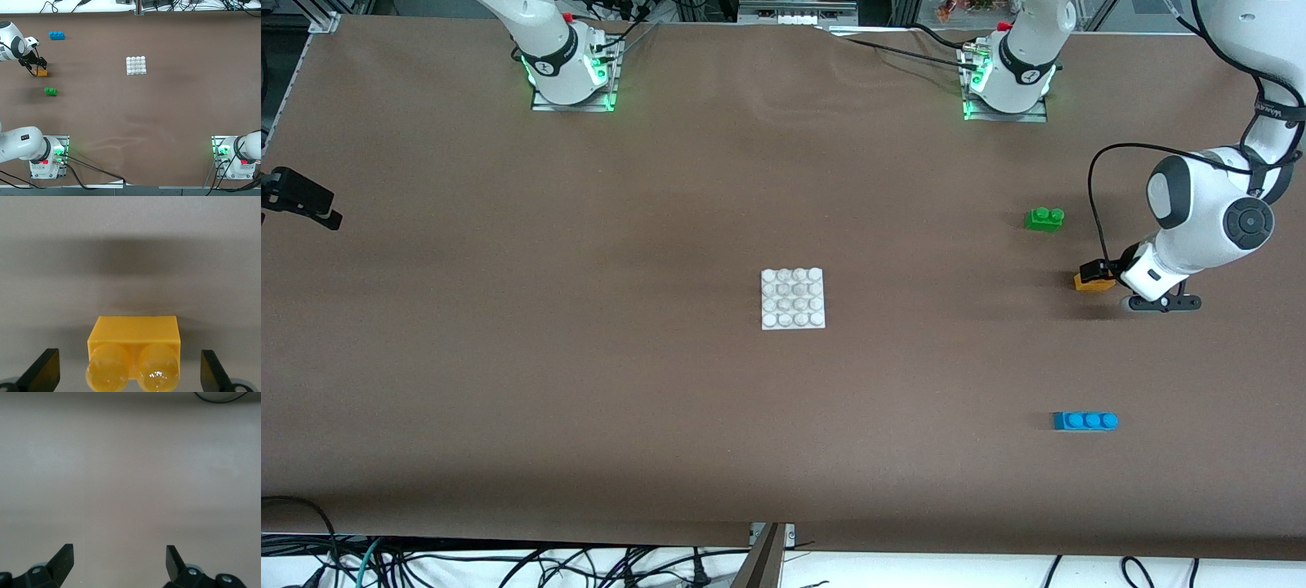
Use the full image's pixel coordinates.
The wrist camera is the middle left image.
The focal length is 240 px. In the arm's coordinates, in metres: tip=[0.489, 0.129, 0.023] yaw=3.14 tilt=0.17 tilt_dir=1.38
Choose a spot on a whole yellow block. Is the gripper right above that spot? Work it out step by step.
Whole yellow block: pixel (134, 354)
Going straight down, the gripper lands at: (131, 355)
Error right in the picture ~ 0.002 m
Error up in the picture ~ 0.005 m
Picture right, in the arm's axes = (cos(yaw), sin(yaw)) = (cos(3.14), sin(3.14)) = (-1.000, 0.002)
Picture up, in the arm's axes = (-sin(yaw), cos(yaw)) = (-0.002, -1.000)
Move = error right * picture right + error up * picture up = 0.002 * (-1.000, 0.002) + 0.005 * (-0.002, -1.000) = (-0.002, -0.005) m
Goal = tip + move = (0.489, 0.129) + (-0.002, -0.005) = (0.487, 0.124) m
Distance to move = sqrt((-0.002)**2 + (-0.005)**2) = 0.005 m
Lined up (within 0.02 m)? 0.005 < 0.02, so yes
